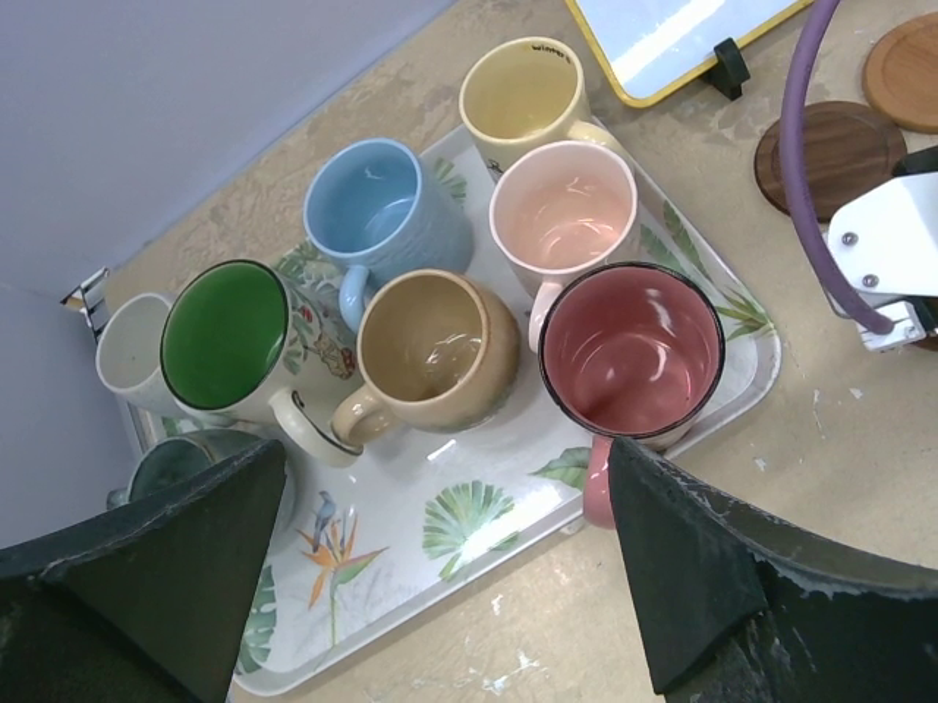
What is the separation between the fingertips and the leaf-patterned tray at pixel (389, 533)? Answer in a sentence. Distance from the claw tips to the leaf-patterned tray is estimated at 28.6cm.
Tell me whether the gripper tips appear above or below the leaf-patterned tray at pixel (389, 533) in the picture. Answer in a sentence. In the picture, the gripper tips are above the leaf-patterned tray at pixel (389, 533).
